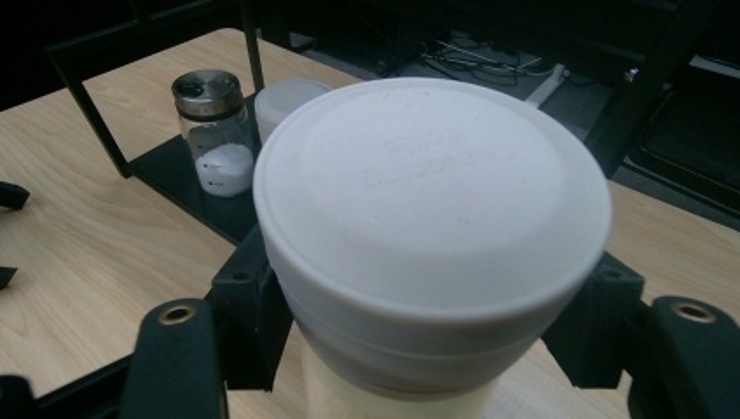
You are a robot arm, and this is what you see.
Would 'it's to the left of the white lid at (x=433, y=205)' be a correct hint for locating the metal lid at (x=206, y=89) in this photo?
yes
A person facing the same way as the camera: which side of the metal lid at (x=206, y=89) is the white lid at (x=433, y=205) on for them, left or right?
right
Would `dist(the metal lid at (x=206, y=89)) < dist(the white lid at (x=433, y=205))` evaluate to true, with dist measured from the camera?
no
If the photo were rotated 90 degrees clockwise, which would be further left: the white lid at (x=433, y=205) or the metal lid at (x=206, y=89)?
the white lid
